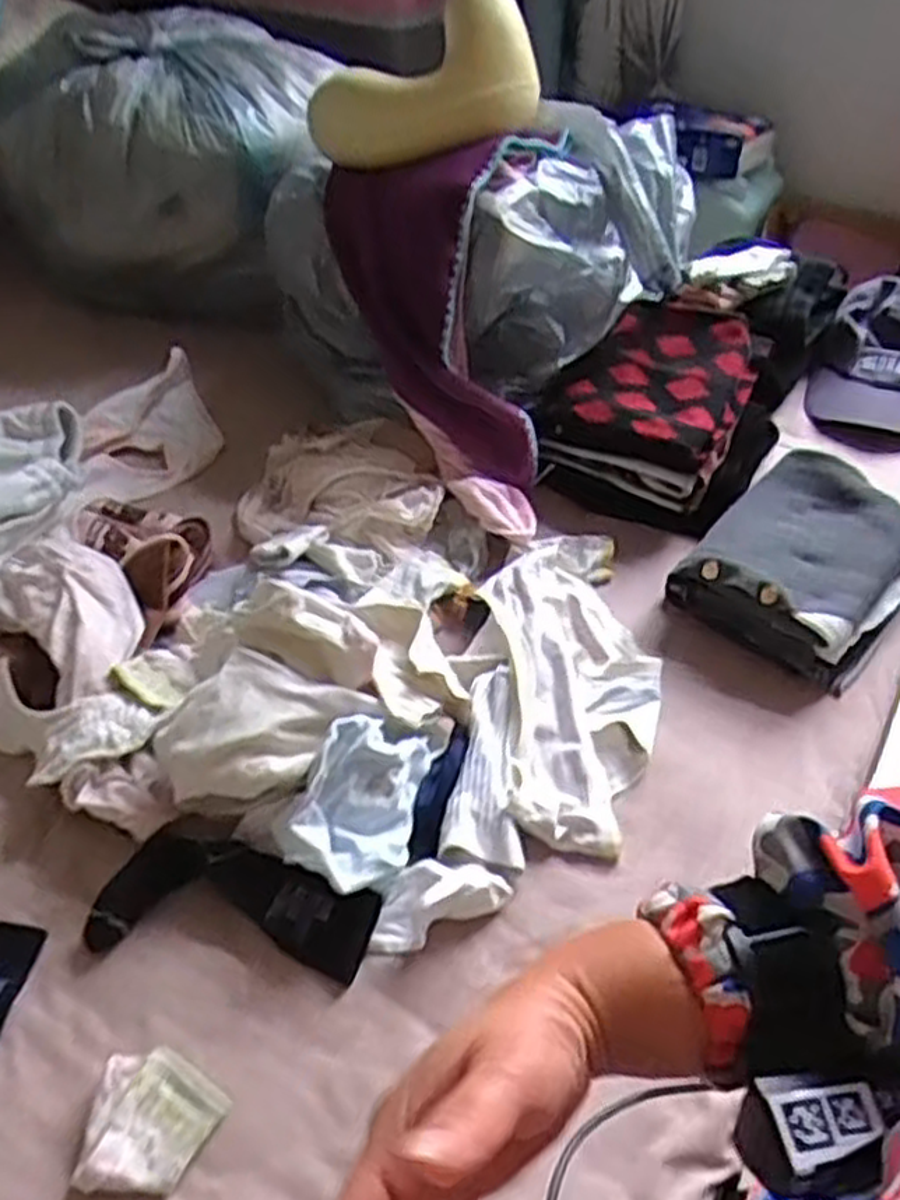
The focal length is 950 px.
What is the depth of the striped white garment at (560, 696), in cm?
100.9
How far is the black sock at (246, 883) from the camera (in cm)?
82.2
